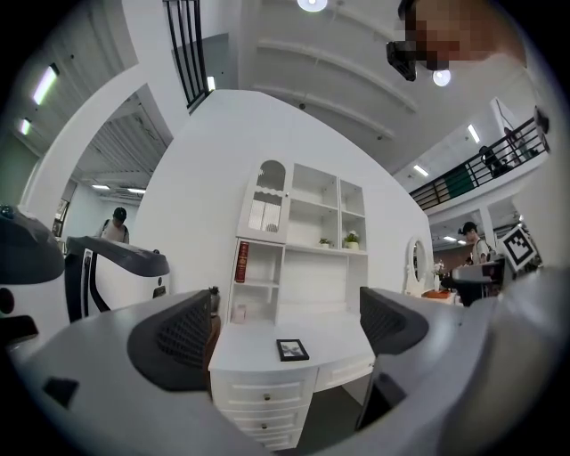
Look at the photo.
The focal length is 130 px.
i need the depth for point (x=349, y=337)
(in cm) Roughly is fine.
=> 57 centimetres or so.
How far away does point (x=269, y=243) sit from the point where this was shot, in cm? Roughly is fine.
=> Depth: 78 centimetres.
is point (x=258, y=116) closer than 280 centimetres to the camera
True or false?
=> true
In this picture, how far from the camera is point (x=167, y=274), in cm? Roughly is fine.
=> I'd estimate 71 centimetres.
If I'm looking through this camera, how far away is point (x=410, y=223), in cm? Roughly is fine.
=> Estimated at 161 centimetres.
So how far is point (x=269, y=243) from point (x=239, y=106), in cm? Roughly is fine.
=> About 204 centimetres apart.
